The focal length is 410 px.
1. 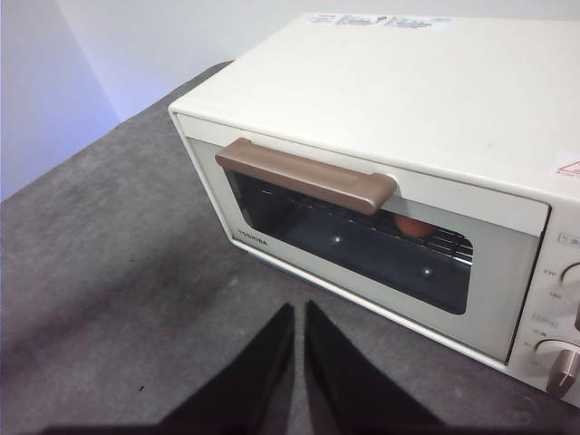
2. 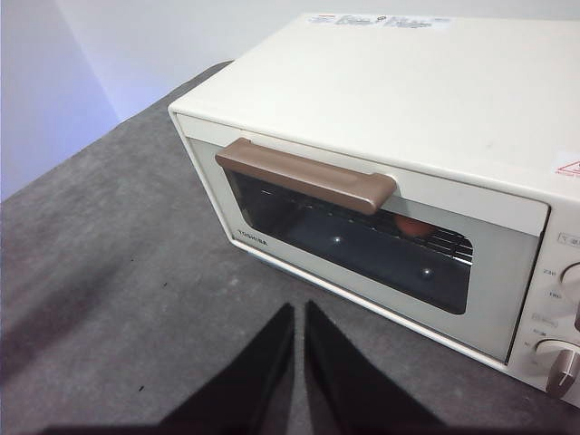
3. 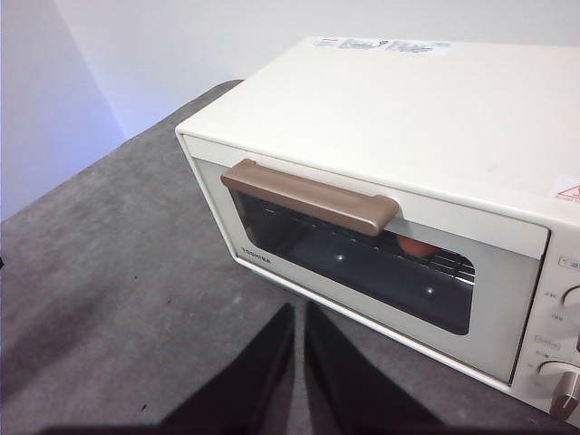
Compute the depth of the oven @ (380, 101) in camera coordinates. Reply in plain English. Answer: Around 31.9 cm.
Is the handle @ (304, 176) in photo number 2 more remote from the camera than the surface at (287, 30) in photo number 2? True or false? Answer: False
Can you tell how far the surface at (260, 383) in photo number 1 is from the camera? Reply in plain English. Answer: The depth is 7.7 cm.
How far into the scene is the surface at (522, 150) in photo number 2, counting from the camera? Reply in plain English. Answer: The depth is 21.8 cm.
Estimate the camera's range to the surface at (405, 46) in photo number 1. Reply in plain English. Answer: Around 34.1 cm.
